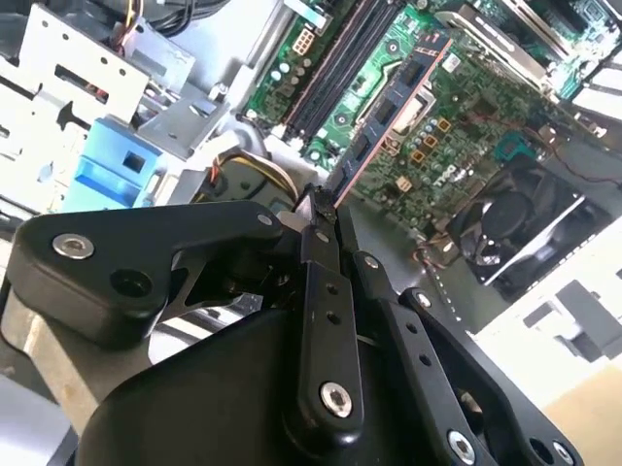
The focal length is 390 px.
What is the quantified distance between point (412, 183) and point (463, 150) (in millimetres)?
57

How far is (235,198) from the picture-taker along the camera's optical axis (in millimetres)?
414

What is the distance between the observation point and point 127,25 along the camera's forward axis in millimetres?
283

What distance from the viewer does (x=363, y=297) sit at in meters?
0.104

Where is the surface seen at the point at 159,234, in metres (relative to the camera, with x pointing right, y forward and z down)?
(-0.033, 0.084, 0.000)

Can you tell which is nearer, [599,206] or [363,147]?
[363,147]

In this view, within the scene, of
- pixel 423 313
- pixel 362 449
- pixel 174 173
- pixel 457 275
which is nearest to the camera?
pixel 362 449

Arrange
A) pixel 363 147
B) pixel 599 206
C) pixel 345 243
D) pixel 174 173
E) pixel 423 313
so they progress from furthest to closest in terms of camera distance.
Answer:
pixel 599 206
pixel 174 173
pixel 363 147
pixel 345 243
pixel 423 313

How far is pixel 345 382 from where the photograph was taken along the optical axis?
0.067m

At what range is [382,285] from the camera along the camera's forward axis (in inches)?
4.42

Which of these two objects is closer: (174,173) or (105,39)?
(174,173)

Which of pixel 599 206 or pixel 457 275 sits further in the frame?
pixel 457 275

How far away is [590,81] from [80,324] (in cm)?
43.5

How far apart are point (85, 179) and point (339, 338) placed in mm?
217

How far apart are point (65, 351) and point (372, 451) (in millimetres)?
54

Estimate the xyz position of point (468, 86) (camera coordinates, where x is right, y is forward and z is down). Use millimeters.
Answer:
(146, 349, -133)

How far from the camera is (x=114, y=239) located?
76 millimetres

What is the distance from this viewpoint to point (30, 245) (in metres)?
0.065

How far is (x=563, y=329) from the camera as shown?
1.672 feet

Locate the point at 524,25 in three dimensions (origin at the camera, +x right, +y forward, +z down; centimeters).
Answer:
(18.0, 31.9, -17.3)

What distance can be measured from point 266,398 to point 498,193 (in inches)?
12.49

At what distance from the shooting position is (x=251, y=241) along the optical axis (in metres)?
0.102
